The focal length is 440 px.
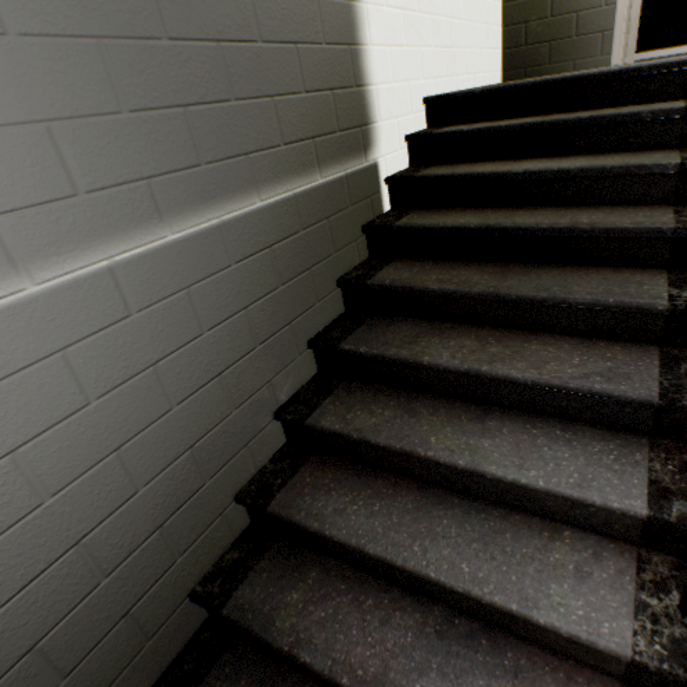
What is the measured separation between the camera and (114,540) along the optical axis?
4.47 ft

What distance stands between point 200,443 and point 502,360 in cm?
112

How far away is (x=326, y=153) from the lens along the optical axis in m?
1.95

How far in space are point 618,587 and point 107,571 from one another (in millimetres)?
1451

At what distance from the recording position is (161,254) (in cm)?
136

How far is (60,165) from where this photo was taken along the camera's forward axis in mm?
1114

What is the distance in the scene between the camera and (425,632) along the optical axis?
4.40 ft

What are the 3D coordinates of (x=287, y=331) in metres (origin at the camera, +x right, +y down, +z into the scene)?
(-0.23, -0.05, 1.89)

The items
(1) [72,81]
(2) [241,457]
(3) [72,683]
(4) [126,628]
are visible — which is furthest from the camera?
(2) [241,457]

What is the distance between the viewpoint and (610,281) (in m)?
1.62

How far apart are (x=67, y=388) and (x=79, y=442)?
155mm

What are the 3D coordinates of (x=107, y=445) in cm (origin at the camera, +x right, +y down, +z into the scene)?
(-66, 29, 131)

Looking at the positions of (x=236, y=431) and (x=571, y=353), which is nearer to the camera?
(x=571, y=353)

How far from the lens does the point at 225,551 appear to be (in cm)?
175

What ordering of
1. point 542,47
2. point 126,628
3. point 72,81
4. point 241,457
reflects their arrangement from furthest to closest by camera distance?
1. point 542,47
2. point 241,457
3. point 126,628
4. point 72,81

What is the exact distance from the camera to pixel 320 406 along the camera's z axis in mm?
1857

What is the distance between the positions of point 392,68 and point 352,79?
1.41 feet

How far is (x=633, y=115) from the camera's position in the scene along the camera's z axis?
6.23ft

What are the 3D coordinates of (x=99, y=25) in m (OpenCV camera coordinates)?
(-0.60, -0.79, 1.14)

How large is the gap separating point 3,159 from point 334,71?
4.54ft

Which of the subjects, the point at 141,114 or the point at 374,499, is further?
the point at 374,499

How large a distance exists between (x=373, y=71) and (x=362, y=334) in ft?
4.33

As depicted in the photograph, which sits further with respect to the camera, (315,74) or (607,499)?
(315,74)
